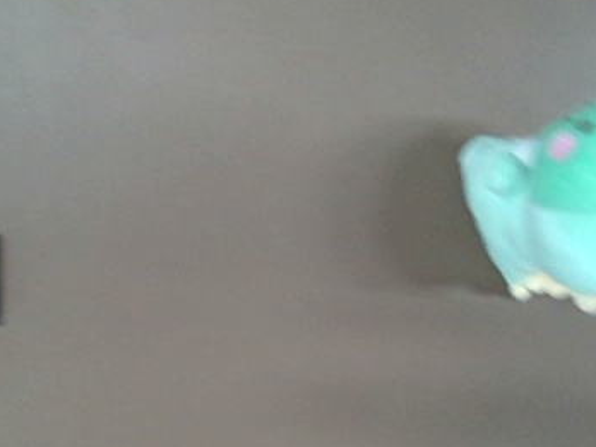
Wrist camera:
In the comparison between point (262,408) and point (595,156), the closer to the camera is point (595,156).
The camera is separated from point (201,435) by 579 mm.
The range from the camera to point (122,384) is 569 mm.
